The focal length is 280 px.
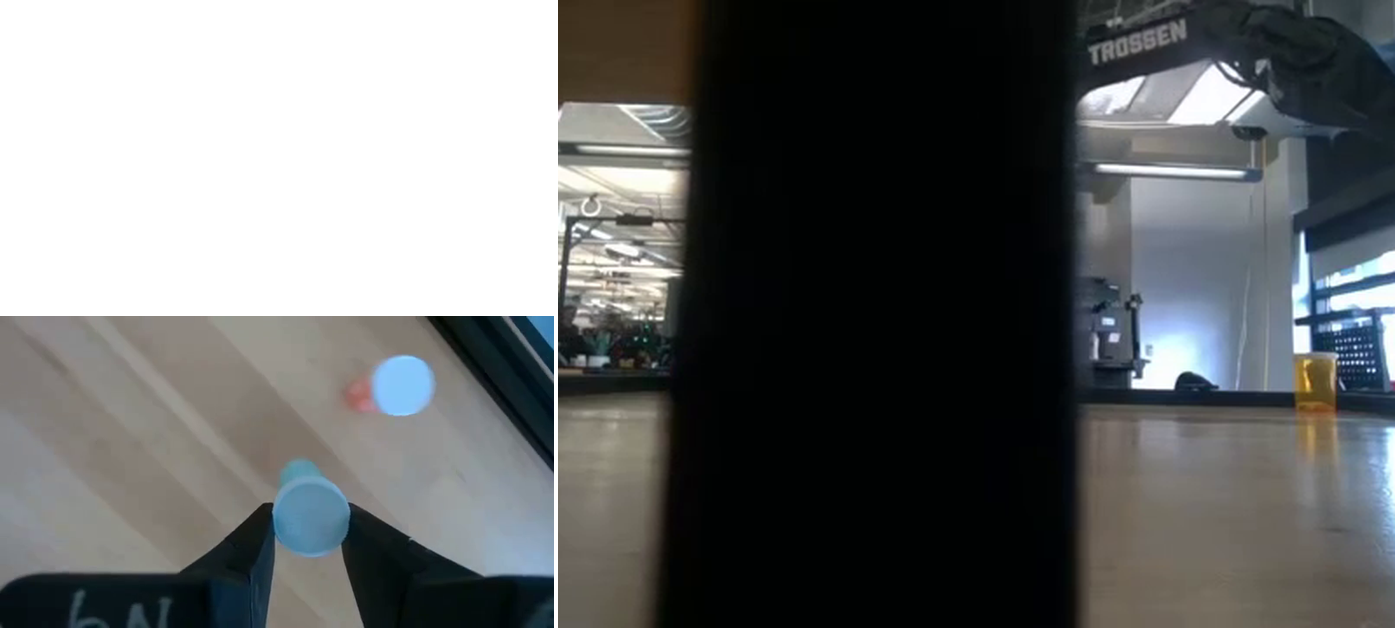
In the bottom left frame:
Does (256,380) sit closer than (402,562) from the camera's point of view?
No

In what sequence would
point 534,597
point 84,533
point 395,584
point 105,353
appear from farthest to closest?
1. point 84,533
2. point 105,353
3. point 395,584
4. point 534,597

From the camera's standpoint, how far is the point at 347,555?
88mm

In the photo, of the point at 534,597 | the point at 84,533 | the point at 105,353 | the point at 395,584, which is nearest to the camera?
the point at 534,597

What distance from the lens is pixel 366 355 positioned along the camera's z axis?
0.180m

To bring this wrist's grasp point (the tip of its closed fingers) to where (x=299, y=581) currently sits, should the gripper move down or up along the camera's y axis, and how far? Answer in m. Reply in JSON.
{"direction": "down", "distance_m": 0.062}

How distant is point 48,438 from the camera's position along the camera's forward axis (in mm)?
190

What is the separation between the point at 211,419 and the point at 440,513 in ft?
0.563

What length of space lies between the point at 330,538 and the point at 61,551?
210mm

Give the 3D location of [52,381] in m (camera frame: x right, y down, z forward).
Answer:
(-0.148, -0.058, 0.184)

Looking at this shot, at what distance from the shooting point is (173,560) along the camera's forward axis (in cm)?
20.4

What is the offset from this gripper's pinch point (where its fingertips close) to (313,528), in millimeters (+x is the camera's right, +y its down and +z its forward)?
(2, 1, -17)

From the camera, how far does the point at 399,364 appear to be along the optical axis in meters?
0.122

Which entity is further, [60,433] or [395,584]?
[60,433]

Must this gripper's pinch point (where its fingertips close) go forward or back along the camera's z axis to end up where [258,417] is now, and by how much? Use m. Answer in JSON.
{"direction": "forward", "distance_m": 0.078}

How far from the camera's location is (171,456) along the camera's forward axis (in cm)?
19.2

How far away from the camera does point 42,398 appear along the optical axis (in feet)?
0.608

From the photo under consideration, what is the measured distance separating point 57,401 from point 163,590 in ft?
0.690

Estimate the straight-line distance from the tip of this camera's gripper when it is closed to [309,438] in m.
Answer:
0.091

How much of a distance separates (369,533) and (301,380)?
0.426 ft

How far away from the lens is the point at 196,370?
183 millimetres

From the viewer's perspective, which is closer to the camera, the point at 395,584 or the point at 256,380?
the point at 395,584

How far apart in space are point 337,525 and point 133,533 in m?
0.167

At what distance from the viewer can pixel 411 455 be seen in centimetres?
19.0

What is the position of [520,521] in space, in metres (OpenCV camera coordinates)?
(0.172, 0.036, 0.196)

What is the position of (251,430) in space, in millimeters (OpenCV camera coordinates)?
(-17, -27, 189)

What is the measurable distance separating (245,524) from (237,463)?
110mm
